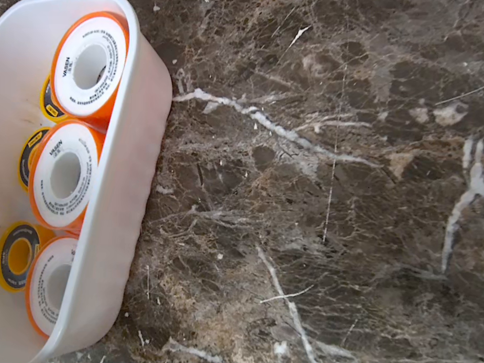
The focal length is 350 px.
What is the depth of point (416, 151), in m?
0.205
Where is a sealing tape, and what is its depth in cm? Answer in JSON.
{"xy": [88, 67], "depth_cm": 25.7}
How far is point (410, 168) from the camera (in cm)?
20.5
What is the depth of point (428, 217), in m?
0.197
